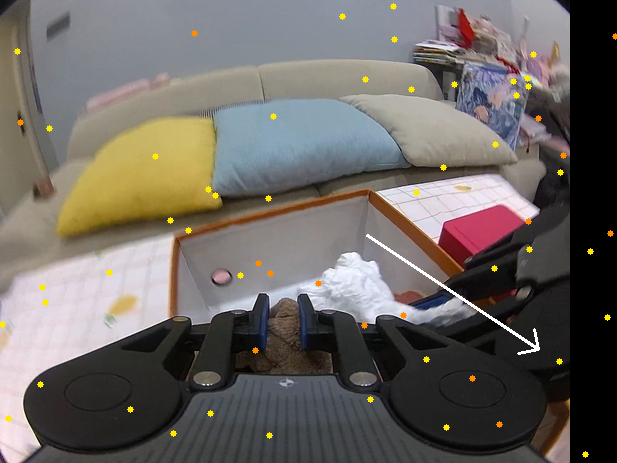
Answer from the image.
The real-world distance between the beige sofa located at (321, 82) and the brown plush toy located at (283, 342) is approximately 1196 millimetres.
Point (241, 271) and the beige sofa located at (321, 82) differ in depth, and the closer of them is point (241, 271).
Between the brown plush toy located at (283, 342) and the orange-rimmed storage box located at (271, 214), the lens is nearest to the brown plush toy.
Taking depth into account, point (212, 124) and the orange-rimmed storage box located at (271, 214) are 550 millimetres apart.
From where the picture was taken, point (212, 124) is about 683 millimetres away.
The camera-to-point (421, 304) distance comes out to 146 millimetres.
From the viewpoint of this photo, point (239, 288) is 305 millimetres away.
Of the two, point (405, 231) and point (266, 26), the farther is point (266, 26).
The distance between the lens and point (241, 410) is 49 millimetres.
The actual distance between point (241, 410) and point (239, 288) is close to 261 millimetres.
